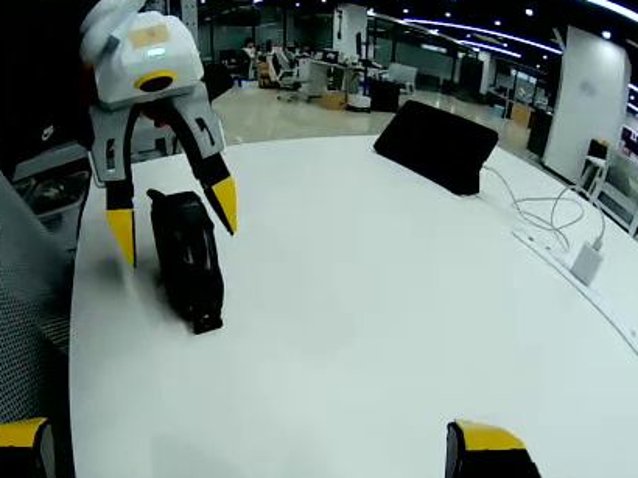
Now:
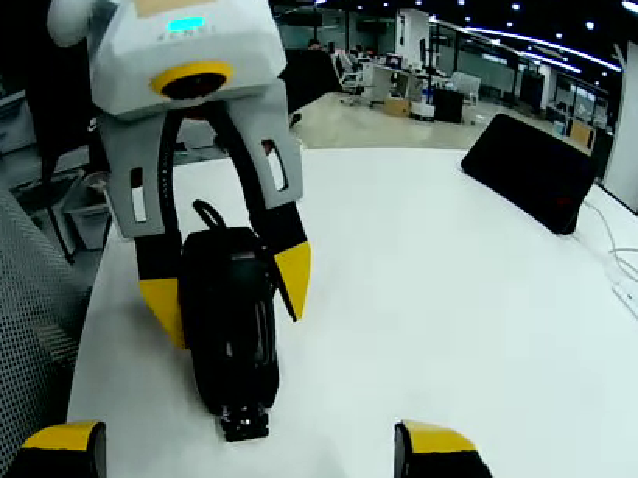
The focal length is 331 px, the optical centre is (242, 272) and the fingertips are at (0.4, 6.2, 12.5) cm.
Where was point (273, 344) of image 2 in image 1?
[217, 263]
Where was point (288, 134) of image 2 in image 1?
[210, 112]
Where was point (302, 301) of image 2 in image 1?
[234, 217]
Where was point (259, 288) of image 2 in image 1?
[203, 222]
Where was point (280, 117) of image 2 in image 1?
[205, 104]
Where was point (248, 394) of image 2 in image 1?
[203, 291]
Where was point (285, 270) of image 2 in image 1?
[219, 194]
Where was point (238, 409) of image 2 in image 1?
[198, 310]
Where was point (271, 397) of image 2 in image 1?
[220, 300]
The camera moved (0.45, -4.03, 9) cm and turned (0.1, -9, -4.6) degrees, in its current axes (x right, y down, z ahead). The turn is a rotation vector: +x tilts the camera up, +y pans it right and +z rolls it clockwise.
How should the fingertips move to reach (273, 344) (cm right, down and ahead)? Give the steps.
Same point in image 1: (217, 263)
Lens distortion: small
Without the rotation = (217, 263) rotated by (-0.1, 9, 4.6) degrees = (270, 264)
Disparity in y = 264 - 344 = -80 px
Pixels from centre = 264 - 272 = -8 px
Depth = (focal length * move down - pixels from centre * move ahead) / disparity = (331 * (-4.03) - (-8) * 9) / (-80) = (-1333.93 - (-72)) / (-80) = -1261.93 / (-80) = 15.8 cm
Right of the camera = (x - centre x) * depth / focal length = (273 - 242) * 15.8 / 331 = 1.5 cm
Down from the camera = (y - centre y) * depth / focal length = (344 - 272) * 15.8 / 331 = 3.4 cm
Offset = (right, down, depth) - fingertips = (1.5, 3.4, 15.8) - (0.4, 6.2, 12.5) = (1.1, -2.8, 3.3) cm
Would closing now pinch that exact spot? no
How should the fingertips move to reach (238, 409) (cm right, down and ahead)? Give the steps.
Same point in image 1: (198, 310)
Lens distortion: too large to triangulate
Depth by eye ≈ 16.7 cm
Right of the camera ≈ -0.2 cm
Down from the camera ≈ 7.4 cm
Offset = (right, down, depth) - fingertips = (-0.2, 7.4, 16.7) - (0.4, 6.2, 12.5) = (-0.6, 1.2, 4.2) cm
Would closing now pinch that exact spot? no
